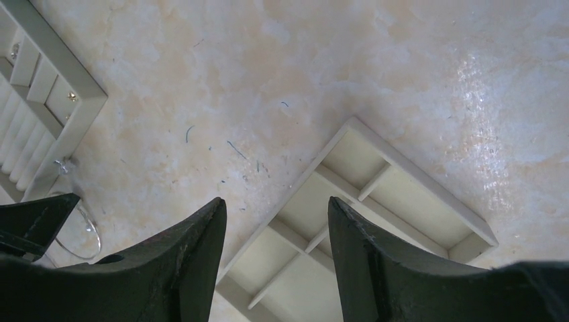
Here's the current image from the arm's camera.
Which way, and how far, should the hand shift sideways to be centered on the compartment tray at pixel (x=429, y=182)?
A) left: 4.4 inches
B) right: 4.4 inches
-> B) right: 4.4 inches
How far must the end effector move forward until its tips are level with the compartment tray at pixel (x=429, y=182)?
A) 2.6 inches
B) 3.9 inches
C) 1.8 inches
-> C) 1.8 inches
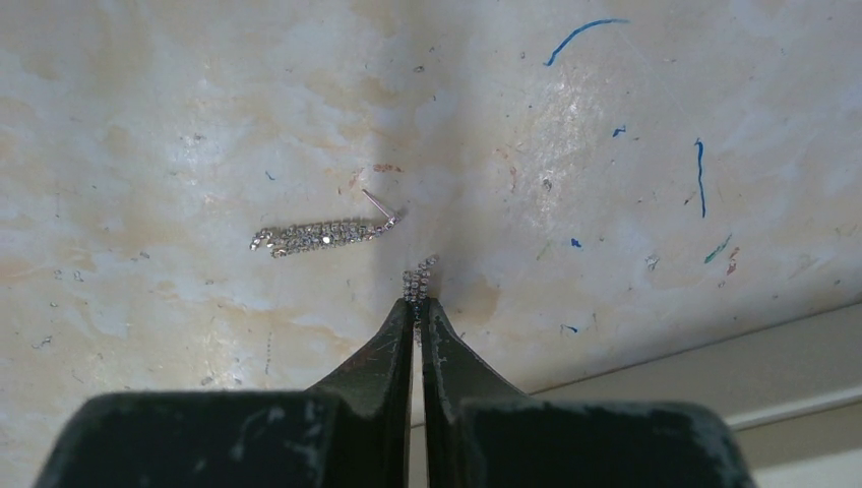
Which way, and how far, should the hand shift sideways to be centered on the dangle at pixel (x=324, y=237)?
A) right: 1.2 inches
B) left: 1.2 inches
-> B) left: 1.2 inches
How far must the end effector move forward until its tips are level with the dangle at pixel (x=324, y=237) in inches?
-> 0.5 inches
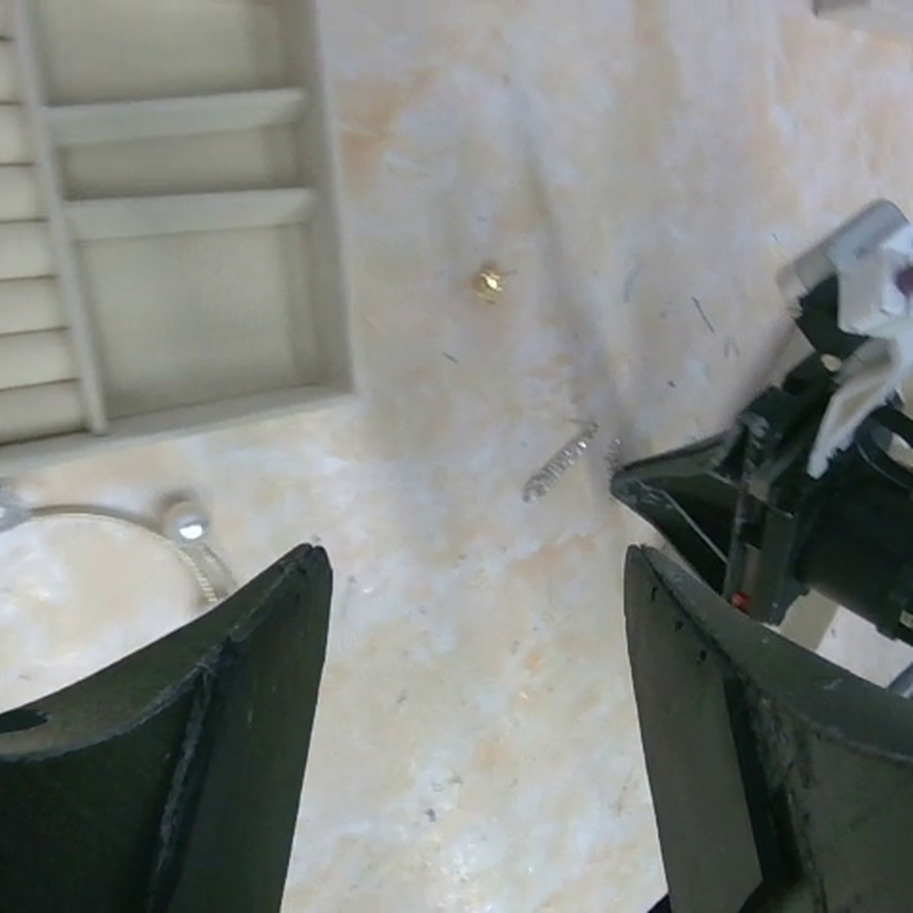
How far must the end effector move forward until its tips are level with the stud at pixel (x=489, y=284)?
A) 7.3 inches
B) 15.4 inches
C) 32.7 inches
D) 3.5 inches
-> A) 7.3 inches
